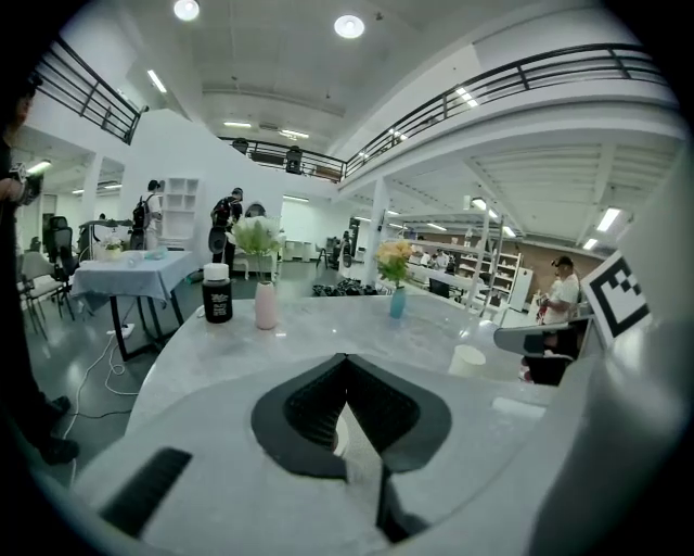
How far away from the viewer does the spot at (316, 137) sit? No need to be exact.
Around 454 centimeters.
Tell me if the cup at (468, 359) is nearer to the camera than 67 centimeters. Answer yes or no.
Yes.
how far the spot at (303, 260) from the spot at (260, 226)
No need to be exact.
Around 521 centimeters.
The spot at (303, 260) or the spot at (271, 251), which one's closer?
The spot at (271, 251).
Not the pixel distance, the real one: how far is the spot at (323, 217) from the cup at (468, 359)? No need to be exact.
Around 561 centimeters.
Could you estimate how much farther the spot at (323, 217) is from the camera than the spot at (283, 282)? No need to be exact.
Around 226 centimeters.
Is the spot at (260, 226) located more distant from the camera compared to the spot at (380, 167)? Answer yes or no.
No.
